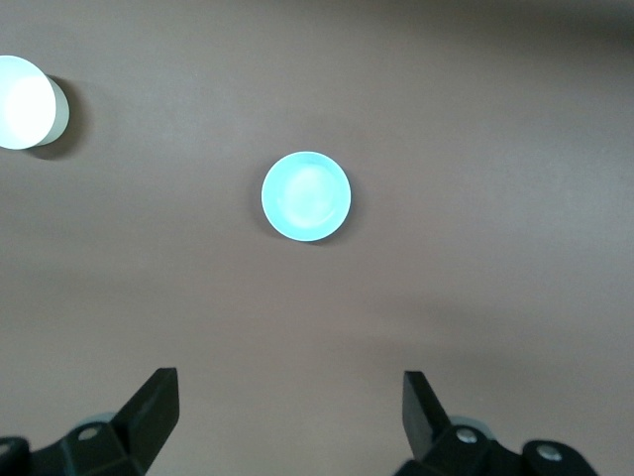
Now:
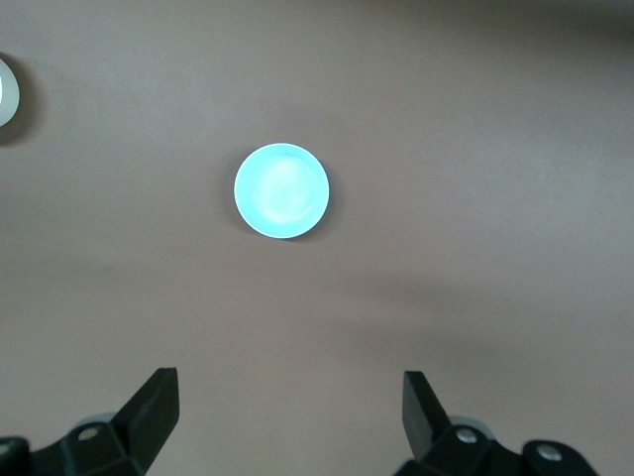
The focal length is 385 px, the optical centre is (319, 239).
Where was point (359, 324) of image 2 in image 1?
[380, 326]
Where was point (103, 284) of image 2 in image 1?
[138, 286]
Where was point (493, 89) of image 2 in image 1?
[508, 97]
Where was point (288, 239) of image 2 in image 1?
[311, 242]
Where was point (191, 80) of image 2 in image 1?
[222, 95]
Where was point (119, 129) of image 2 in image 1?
[156, 141]
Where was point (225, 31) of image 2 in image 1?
[253, 50]
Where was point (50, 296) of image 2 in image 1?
[89, 297]
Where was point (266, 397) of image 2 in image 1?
[291, 397]
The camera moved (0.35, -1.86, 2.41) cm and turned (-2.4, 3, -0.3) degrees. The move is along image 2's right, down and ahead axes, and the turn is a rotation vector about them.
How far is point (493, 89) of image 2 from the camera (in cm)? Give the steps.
In image 1: (508, 97)
Lens distortion: small
With the camera's turn undone = (508, 97) rotated by (2.4, -3, 0.3) degrees = (487, 83)
Disparity in x = 487 - 493 = -6 px, too small to triangulate
Depth ~ 51.7 cm
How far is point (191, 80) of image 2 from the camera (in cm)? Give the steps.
In image 1: (222, 95)
Lens distortion: small
With the camera's turn undone = (222, 95) rotated by (2.4, -3, 0.3) degrees = (199, 73)
Disparity in x = 199 - 191 = 8 px, too small to triangulate
Depth ~ 50.5 cm
